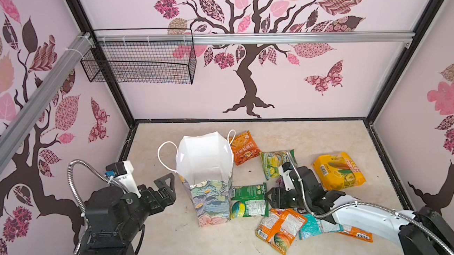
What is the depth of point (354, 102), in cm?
123.9
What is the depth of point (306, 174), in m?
0.686
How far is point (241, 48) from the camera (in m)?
1.003
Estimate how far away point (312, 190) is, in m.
0.689
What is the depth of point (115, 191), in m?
0.473
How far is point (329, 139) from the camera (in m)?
1.161
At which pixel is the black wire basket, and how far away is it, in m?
(158, 62), 0.814 m
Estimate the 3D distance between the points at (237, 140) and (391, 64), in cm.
73.0
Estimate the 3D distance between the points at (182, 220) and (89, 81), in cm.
58.6
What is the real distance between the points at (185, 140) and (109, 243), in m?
0.418
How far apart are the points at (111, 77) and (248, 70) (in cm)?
56.8
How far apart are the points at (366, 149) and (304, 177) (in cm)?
59.2
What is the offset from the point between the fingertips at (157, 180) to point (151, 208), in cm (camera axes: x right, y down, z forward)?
1.5, 5.2, -8.7
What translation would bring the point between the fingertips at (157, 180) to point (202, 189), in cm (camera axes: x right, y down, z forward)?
11.0, 3.4, 6.4
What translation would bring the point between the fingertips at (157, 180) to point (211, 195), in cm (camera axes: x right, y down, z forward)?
13.1, 6.3, 10.8
